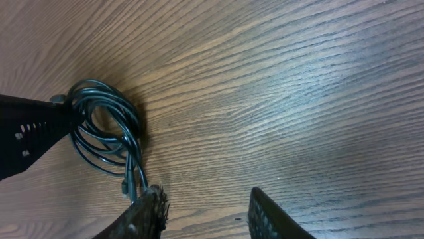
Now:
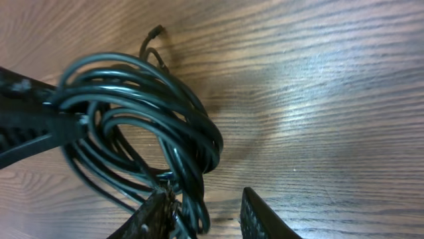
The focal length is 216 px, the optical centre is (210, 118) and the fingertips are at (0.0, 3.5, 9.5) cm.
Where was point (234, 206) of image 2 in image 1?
[230, 222]
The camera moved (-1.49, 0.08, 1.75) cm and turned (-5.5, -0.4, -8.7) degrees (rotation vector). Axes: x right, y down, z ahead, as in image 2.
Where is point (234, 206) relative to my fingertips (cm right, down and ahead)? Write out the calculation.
In image 1: (230, 222)
Lens distortion: small
Corrected for the turn = (230, 222) rotated by (5.5, 0.4, 8.7) degrees = (217, 199)
Shift in x = 217 - 234 = -17 px
Pixels from centre = 217 - 210 = 7 px
Depth = (focal length · move right - pixels from centre · move ahead) / shift = (216 · (-1.49) - 7 · 1.75) / (-17) = (-321.84 - 12.25) / (-17) = -334.09 / (-17) = 19.7 cm
Right of the camera = (x - centre x) · depth / focal length = (234 - 210) · 19.7 / 216 = 2.2 cm
Down from the camera = (y - centre y) · depth / focal length = (206 - 118) · 19.7 / 216 = 8.0 cm
Offset = (right, down, depth) - fingertips = (2.2, 8.0, 19.7) - (0.0, 3.5, 9.5) = (2.2, 4.5, 10.2) cm
Between the fingers? no
